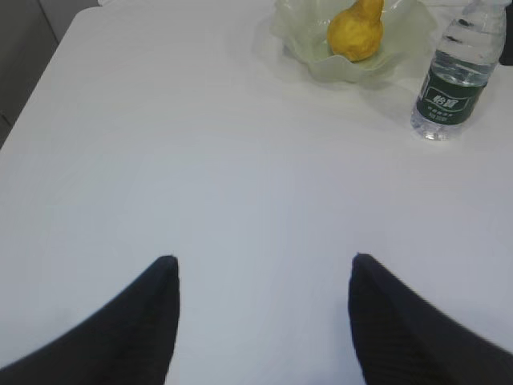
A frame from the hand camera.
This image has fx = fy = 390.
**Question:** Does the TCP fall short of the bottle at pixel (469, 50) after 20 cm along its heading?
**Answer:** Yes.

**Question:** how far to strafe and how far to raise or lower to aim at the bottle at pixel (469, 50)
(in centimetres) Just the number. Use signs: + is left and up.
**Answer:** -19.8, 5.2

